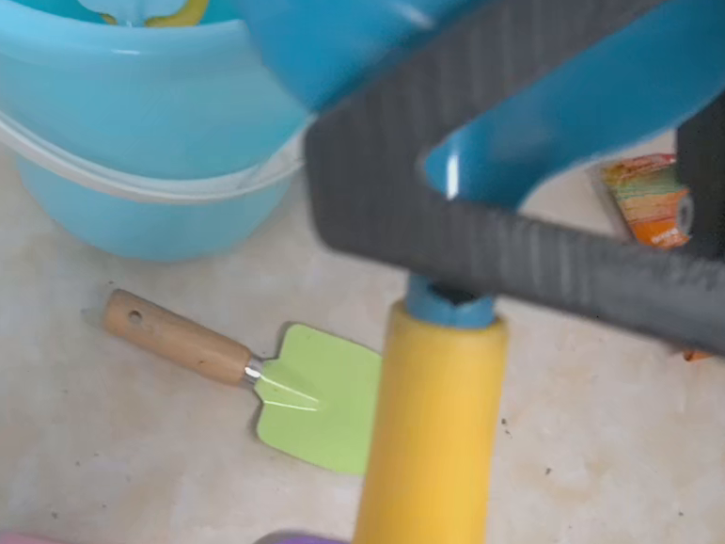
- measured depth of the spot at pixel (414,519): 8 cm
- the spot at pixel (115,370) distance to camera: 33 cm
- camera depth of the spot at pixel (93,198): 30 cm
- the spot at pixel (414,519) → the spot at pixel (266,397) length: 27 cm
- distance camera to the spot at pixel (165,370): 34 cm
